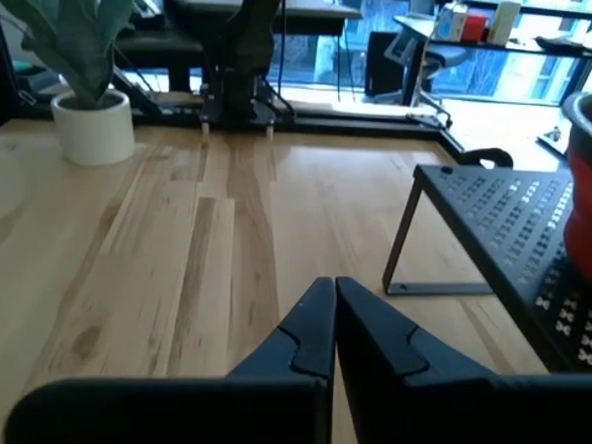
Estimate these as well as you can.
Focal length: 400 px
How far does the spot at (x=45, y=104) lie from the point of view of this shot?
Around 66.0cm.

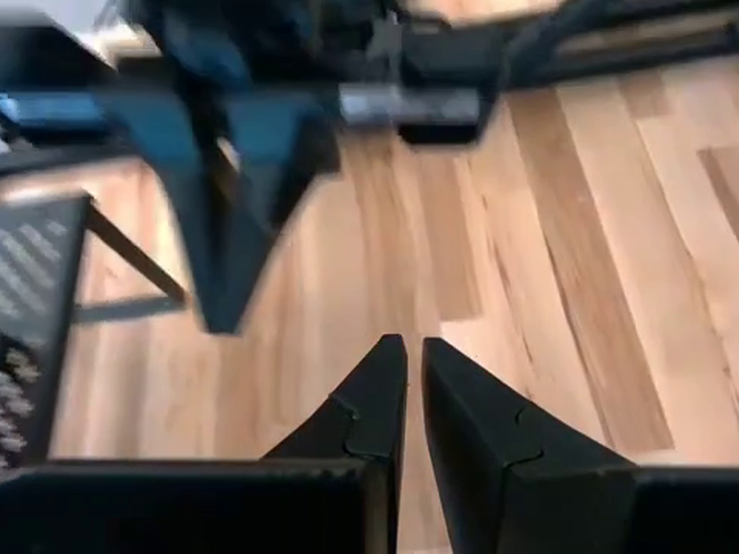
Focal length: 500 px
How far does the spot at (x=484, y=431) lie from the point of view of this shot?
Around 6.6cm.

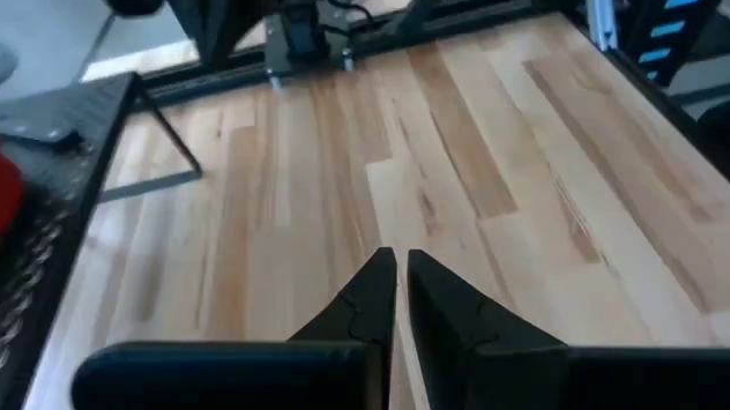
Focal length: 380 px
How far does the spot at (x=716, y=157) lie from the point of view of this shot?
Around 34.4cm.

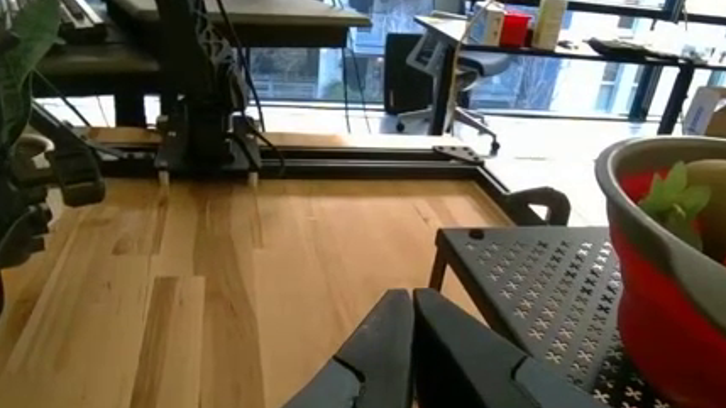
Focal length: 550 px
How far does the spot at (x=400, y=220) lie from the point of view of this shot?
Around 65.0cm.

